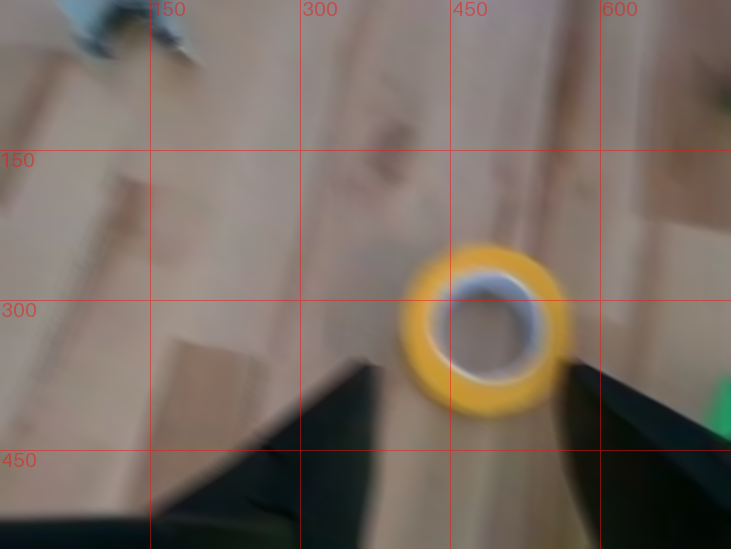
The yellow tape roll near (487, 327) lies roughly 14 centimetres from the fingertips.
